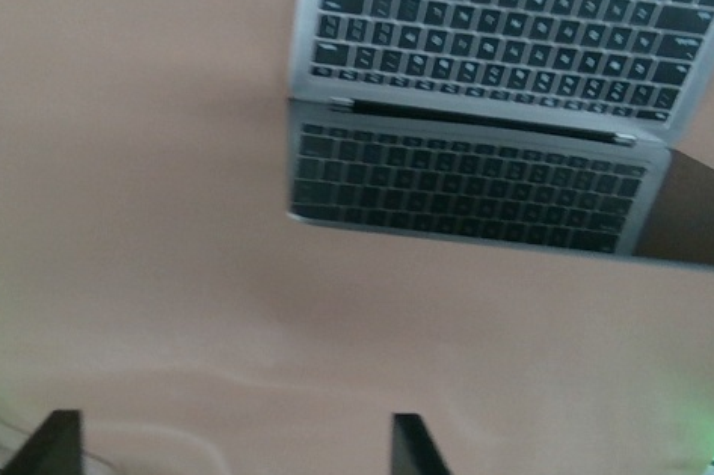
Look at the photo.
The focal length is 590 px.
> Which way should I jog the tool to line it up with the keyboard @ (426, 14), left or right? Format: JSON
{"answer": "right"}
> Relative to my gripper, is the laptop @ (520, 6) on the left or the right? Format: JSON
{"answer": "right"}
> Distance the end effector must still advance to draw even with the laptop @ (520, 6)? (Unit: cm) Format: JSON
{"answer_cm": 25.3}
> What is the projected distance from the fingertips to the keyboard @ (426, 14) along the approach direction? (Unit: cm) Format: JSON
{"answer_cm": 25.5}
